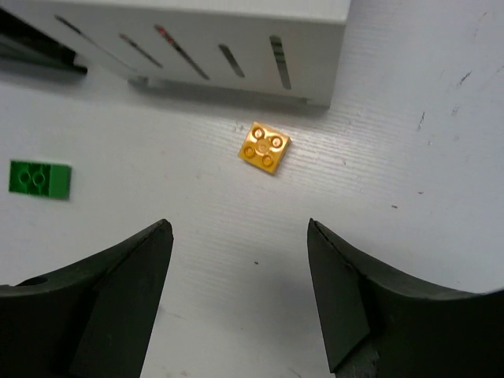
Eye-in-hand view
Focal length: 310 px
Quick one: depth of the orange-yellow lego at pixel x=263, y=150? Answer in cm. 24.3
What does the small green brick at pixel x=34, y=179 measure lengthwise? Answer in cm. 5.3
check: width of the small green brick at pixel x=34, y=179 < 2 centimetres? no
